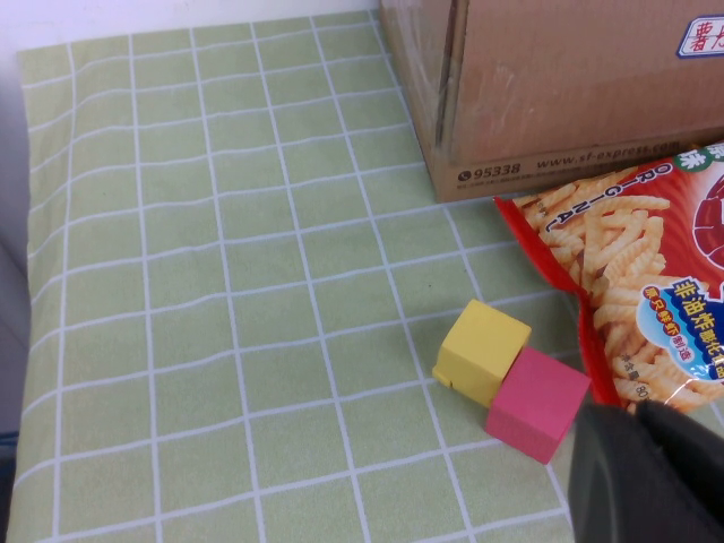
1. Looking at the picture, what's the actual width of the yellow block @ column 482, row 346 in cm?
About 3.4 cm across.
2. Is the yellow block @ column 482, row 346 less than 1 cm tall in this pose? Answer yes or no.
No
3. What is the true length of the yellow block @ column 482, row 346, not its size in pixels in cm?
Roughly 4.8 cm at its longest.
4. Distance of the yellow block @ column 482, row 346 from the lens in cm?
Depth: 34.3 cm.
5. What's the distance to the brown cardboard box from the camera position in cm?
Roughly 36.9 cm.
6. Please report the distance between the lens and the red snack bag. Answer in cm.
Close to 34.6 cm.
